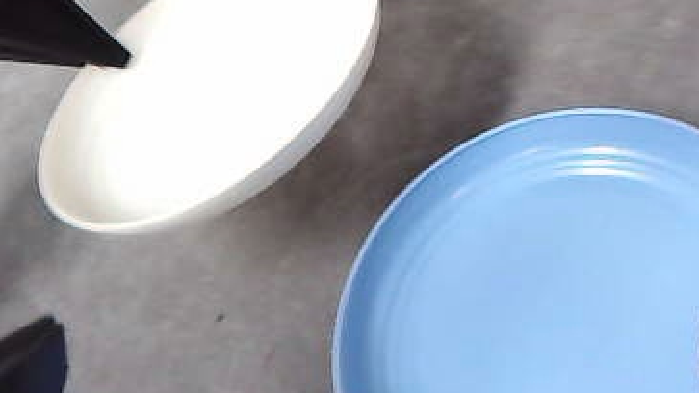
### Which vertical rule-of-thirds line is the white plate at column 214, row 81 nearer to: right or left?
Left

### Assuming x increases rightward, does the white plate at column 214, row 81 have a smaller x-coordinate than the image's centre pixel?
Yes

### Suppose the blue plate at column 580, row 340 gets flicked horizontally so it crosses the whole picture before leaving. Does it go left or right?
Left

